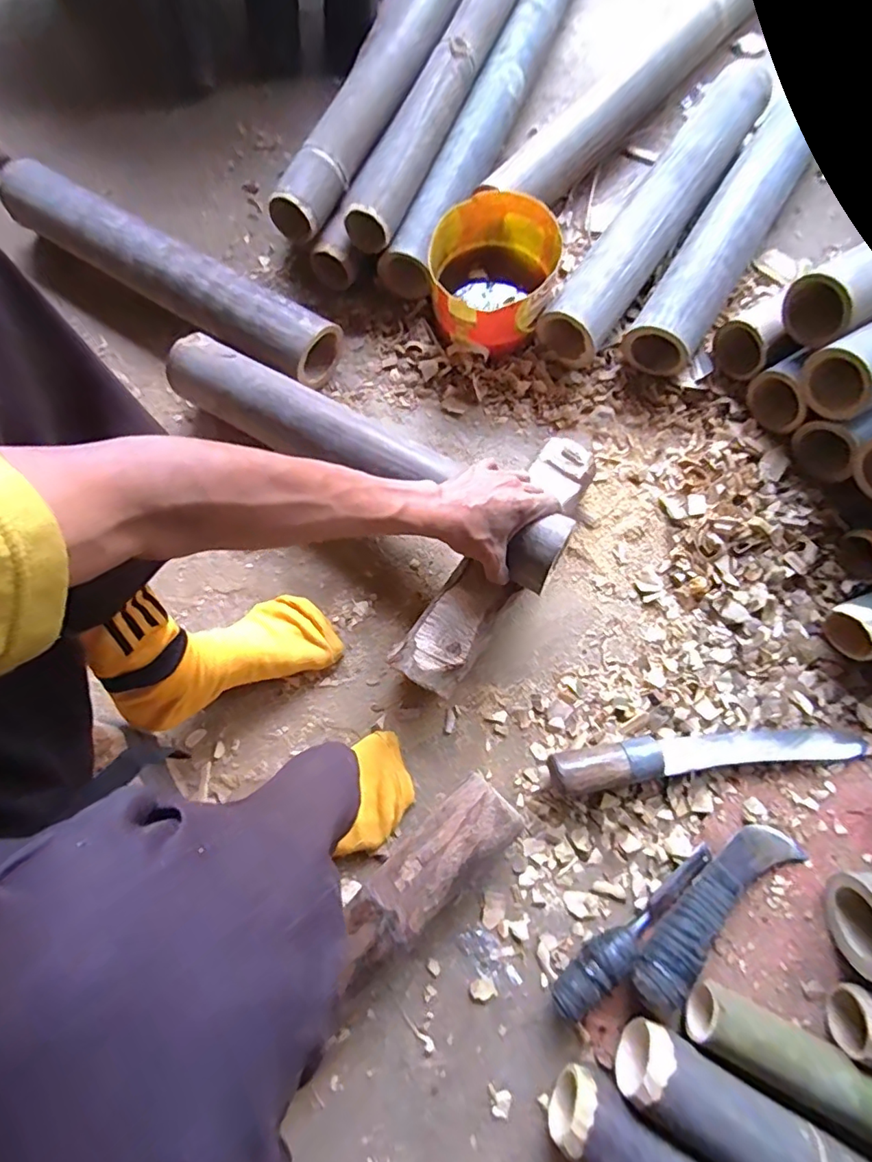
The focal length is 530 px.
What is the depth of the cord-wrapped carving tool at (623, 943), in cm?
49.8
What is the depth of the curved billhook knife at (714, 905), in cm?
49.8
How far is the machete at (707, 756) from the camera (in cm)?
53.5
